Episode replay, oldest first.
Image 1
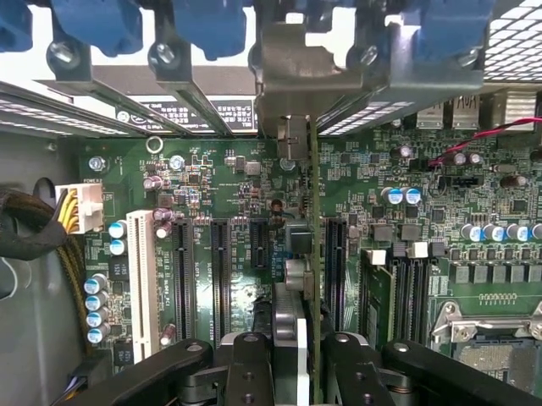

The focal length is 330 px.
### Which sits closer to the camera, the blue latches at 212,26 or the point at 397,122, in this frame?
the blue latches at 212,26

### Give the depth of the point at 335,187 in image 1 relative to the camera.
roughly 18.0 cm

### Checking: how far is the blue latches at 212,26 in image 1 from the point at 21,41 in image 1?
roughly 3.6 cm

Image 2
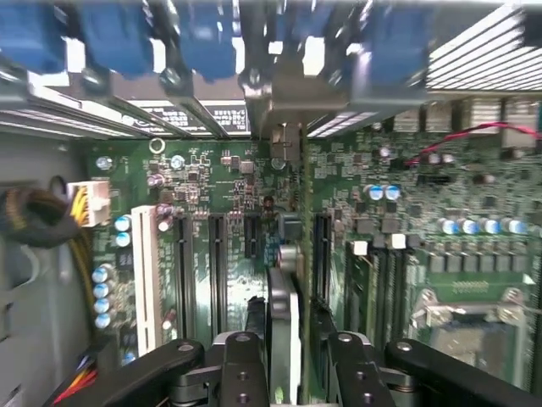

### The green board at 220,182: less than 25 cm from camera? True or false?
true

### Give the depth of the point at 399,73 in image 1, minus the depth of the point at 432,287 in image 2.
-13.8 cm

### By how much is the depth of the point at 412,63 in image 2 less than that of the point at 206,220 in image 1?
10.3 cm

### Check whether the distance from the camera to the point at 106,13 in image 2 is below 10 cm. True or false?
true

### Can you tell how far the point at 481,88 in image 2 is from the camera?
roughly 15.5 cm

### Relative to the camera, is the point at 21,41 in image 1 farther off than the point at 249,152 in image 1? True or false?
false

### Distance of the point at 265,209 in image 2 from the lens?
roughly 19.7 cm

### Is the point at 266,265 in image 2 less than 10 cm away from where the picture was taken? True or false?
false

